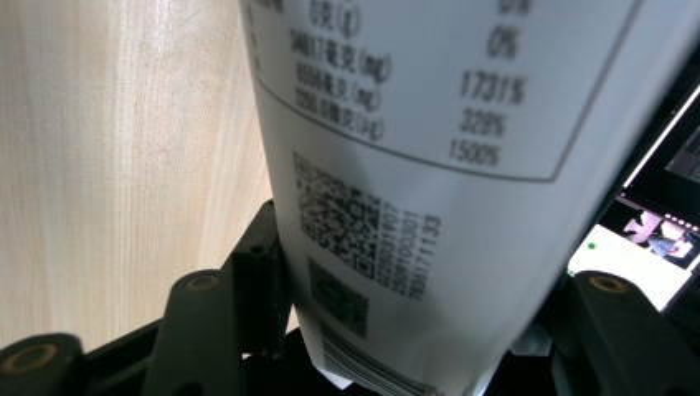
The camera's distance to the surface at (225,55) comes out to 18 cm.
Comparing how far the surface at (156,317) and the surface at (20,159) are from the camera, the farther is the surface at (156,317).
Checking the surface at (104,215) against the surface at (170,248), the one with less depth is the surface at (104,215).
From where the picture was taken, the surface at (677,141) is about 153 cm away.
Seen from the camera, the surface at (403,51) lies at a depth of 4 cm.
